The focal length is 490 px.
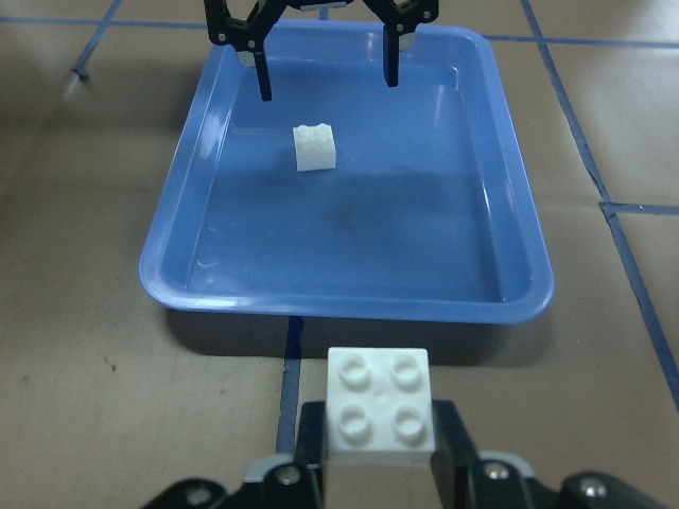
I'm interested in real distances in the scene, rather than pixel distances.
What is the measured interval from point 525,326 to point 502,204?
95mm

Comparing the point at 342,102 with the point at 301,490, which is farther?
the point at 342,102

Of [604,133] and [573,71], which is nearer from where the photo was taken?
[604,133]

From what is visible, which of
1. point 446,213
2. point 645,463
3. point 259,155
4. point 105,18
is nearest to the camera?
point 645,463

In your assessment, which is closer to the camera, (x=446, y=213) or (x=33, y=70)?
(x=446, y=213)

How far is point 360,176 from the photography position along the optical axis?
1.333 ft

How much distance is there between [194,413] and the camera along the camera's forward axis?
28.9 centimetres

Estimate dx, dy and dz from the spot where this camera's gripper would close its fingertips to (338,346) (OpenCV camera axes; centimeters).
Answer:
(-1.4, 0.1, 15.6)

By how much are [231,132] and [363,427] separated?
35.0 centimetres

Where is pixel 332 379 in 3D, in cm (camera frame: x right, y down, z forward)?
(-0.3, 3.9, 15.3)

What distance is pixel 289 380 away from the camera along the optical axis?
30.2 centimetres

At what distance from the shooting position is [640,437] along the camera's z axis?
286mm

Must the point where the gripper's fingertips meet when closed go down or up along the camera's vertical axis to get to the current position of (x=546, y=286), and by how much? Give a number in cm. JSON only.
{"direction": "up", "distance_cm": 3.8}

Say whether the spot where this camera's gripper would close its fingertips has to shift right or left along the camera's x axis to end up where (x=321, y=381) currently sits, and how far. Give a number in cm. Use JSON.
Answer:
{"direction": "left", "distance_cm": 2.4}

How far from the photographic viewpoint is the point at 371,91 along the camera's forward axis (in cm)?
47.6

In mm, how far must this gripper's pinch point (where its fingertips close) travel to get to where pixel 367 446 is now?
19

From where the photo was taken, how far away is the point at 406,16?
322 mm

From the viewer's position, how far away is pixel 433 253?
360 mm

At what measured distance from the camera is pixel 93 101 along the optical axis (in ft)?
1.51

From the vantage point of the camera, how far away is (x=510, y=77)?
0.50 metres

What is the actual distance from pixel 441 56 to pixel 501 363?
0.33 metres

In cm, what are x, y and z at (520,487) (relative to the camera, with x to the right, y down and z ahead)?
(3.9, 5.1, 10.8)

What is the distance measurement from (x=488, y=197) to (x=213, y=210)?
8.49 inches

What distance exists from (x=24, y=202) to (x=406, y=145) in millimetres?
313

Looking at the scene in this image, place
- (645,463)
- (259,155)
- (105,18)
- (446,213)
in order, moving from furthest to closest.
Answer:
(105,18)
(259,155)
(446,213)
(645,463)

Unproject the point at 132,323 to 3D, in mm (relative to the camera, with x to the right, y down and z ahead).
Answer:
(-137, 45, 323)

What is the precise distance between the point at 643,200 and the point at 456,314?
21.9 centimetres
